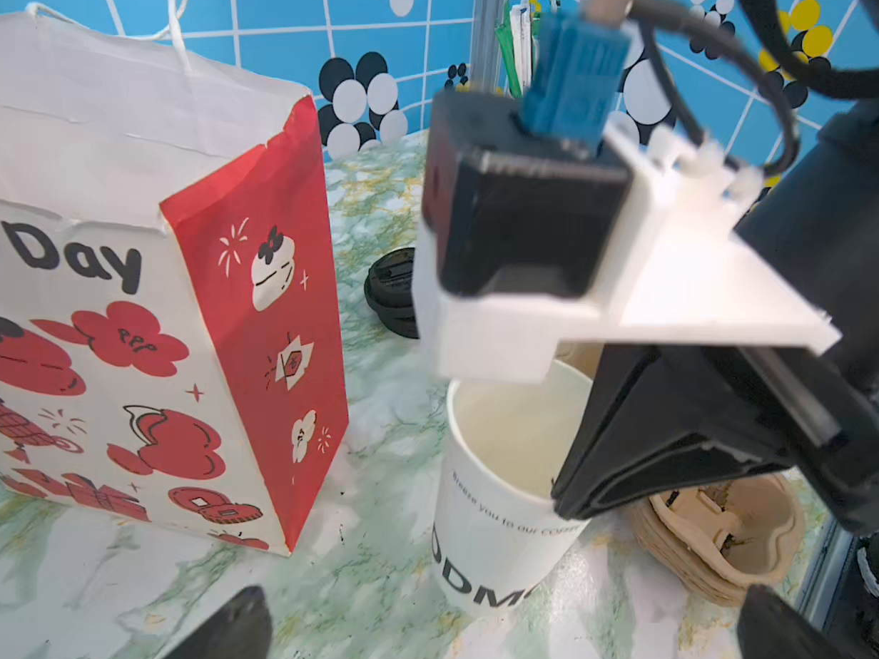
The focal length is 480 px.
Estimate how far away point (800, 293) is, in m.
0.116
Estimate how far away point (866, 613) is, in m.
0.363
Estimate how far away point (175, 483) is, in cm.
26.7
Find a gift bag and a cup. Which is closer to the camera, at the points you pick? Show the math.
Gift bag: at (88, 299), depth ≈ 17.6 cm
Cup: at (502, 539), depth ≈ 20.1 cm
Compare the depths: 17.6 < 20.1
Answer: gift bag
